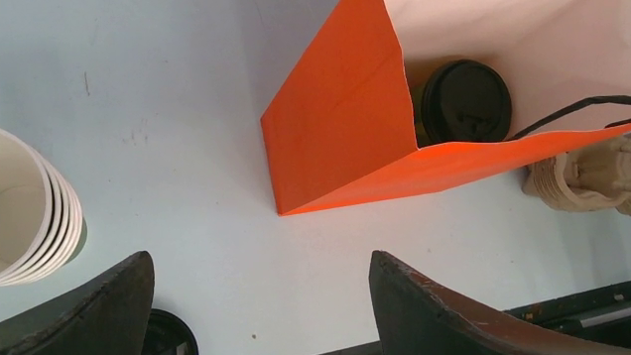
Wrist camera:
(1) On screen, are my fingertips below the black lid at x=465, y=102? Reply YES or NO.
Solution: YES.
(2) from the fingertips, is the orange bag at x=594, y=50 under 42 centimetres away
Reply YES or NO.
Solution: YES
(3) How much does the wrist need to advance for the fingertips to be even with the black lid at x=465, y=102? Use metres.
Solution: Around 0.226 metres forward.
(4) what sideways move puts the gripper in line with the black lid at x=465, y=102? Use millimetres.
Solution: Around 178 millimetres to the right.
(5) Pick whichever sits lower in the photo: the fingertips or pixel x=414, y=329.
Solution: In the photo, pixel x=414, y=329 appears lower than the fingertips.
